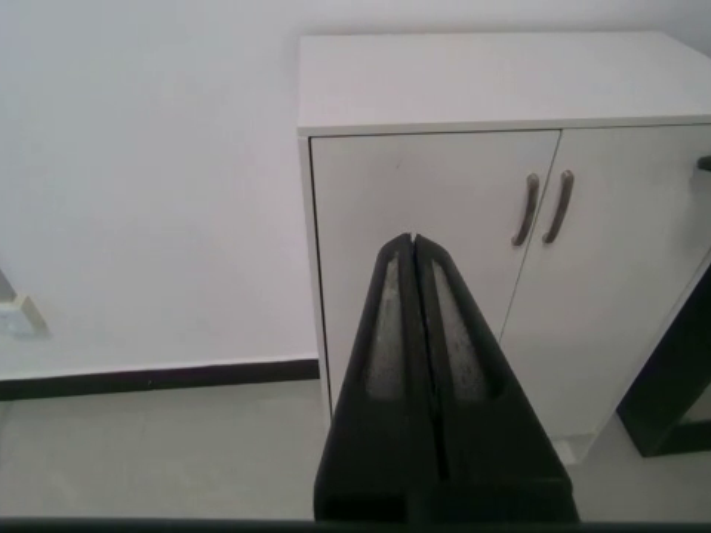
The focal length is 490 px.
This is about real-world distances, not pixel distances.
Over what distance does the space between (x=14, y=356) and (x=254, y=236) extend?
20.98 inches

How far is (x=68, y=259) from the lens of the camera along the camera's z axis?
772 mm

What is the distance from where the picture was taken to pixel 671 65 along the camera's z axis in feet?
1.656

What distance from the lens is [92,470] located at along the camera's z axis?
2.929 feet

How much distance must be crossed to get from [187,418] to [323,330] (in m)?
0.551

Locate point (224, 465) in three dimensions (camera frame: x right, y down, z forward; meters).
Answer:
(-0.238, 0.363, 0.893)

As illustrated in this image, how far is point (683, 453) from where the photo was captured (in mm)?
907

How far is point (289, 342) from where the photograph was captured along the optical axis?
94.9 centimetres

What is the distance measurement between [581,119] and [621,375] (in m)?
0.433

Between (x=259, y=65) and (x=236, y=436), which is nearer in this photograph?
(x=259, y=65)

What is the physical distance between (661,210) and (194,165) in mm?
570

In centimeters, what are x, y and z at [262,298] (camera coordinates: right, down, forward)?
(-16.1, 5.6, 86.0)

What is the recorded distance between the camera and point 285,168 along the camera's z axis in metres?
0.691

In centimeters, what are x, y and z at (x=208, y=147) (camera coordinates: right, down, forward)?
(-19.7, -16.0, 66.4)

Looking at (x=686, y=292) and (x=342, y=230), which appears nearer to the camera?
(x=342, y=230)

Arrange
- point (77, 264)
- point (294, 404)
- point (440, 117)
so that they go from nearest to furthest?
point (440, 117) < point (77, 264) < point (294, 404)

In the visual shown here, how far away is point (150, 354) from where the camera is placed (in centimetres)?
93.8

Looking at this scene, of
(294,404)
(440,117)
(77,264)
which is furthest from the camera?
(294,404)

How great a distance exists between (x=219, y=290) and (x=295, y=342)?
0.625 feet

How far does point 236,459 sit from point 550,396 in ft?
1.860

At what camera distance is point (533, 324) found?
0.585 meters

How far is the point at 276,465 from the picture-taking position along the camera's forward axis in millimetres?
892

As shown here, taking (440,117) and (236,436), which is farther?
(236,436)
